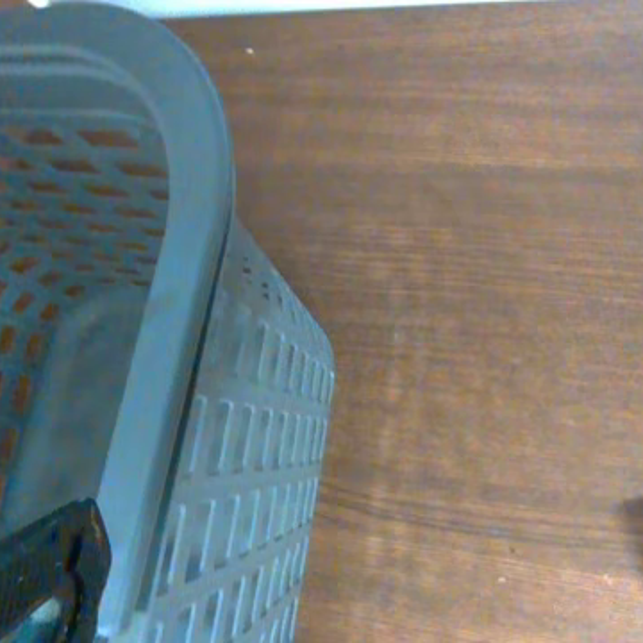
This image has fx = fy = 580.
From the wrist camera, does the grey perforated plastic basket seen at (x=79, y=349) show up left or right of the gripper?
left

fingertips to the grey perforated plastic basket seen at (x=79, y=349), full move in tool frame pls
left by 9.8in; down by 5.7in; forward by 12.8in

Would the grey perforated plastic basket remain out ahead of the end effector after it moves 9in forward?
yes

